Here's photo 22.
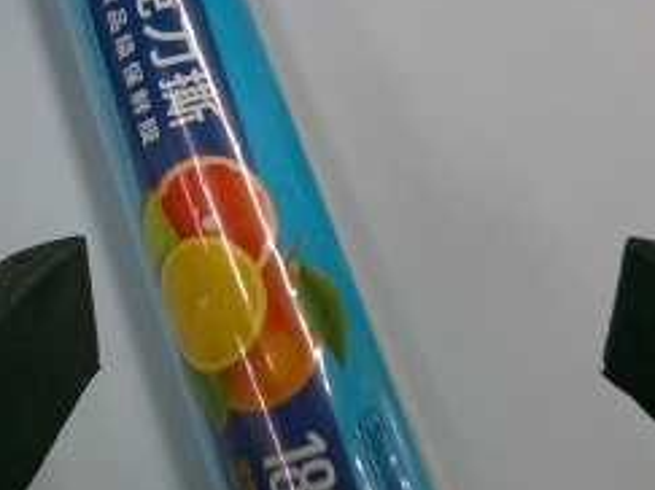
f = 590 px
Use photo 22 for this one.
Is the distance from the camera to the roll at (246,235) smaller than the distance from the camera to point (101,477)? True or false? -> True.
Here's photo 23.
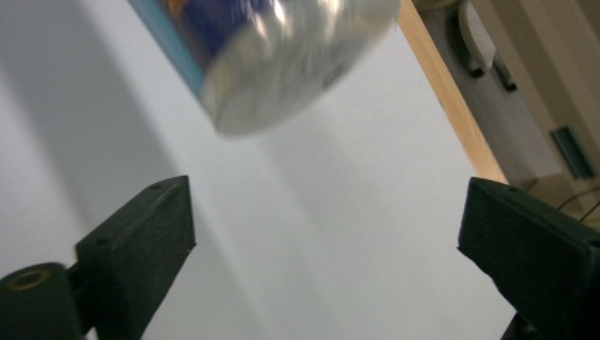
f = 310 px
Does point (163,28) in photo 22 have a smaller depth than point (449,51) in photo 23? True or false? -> True.
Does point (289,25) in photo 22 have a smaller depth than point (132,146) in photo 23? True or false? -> False.
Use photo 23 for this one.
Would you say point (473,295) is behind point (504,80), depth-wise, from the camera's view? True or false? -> False.
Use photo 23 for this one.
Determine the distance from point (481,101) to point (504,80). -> 30.4cm.
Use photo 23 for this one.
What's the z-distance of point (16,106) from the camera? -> 17.7cm.
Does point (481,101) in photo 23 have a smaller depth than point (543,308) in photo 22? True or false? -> False.
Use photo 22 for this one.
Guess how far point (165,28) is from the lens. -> 15.2cm.
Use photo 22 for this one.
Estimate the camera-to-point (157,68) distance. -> 15.0cm.
